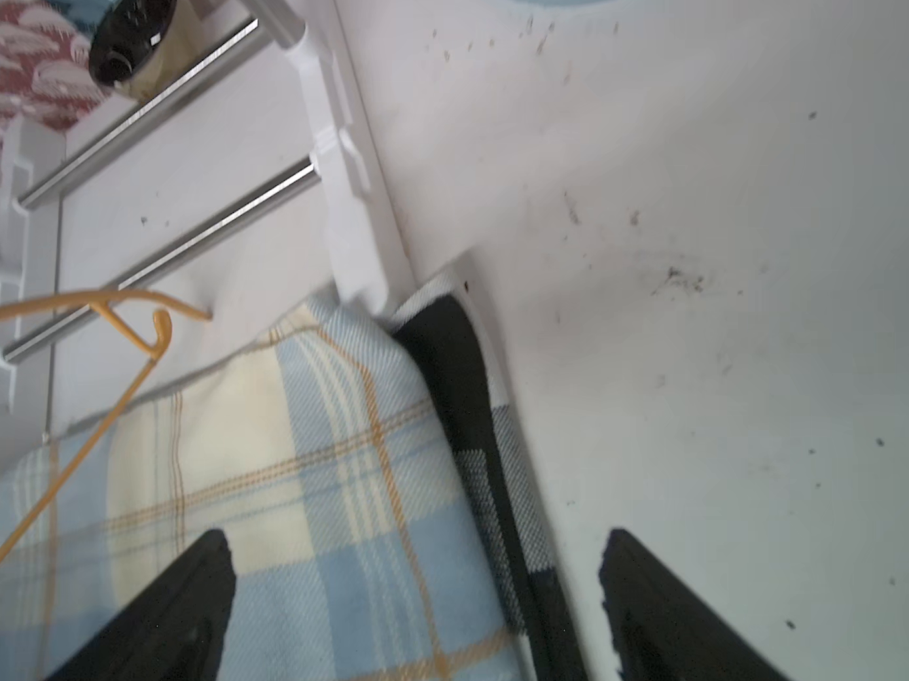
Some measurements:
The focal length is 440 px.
whats the distance gripper tips -> the cloth near (441, 320)
Report lengths in centimetres. Tell me briefly.
The gap is 15.2 centimeters.
